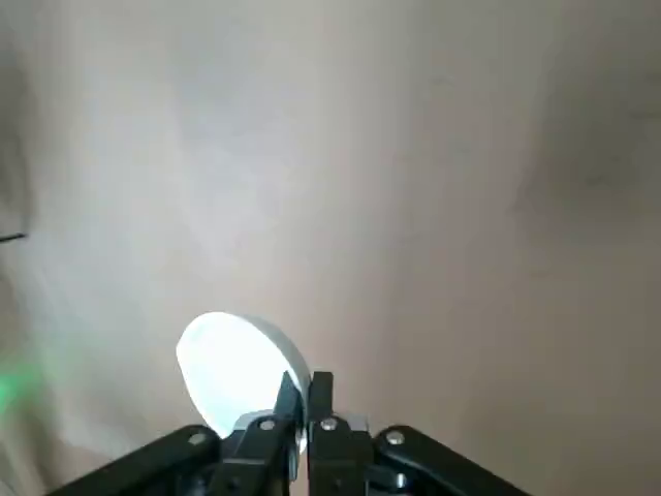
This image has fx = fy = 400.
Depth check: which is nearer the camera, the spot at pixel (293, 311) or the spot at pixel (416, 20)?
The spot at pixel (416, 20) is closest.
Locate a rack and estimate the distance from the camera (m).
This image doesn't seem to have a rack in it.
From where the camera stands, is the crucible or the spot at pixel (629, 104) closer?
The crucible, I think.
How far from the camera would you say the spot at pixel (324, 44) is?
About 0.276 m from the camera.
